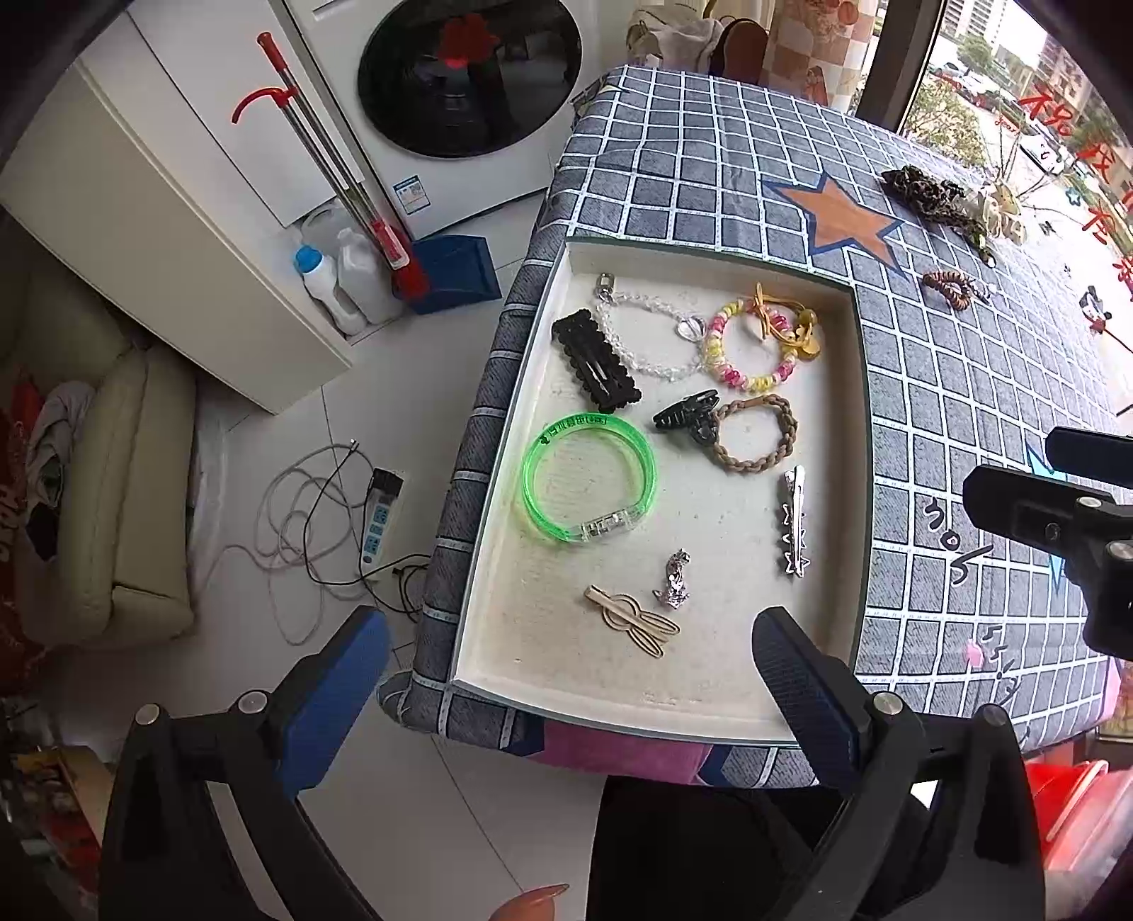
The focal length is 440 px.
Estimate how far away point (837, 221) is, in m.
0.30
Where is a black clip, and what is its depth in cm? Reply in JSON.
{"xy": [690, 414], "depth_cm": 24.4}
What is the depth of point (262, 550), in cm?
88.7
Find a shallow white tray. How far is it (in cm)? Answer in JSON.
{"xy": [537, 647], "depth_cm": 23.8}
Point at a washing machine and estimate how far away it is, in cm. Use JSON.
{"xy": [458, 139], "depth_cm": 76.6}
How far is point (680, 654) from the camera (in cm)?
22.8
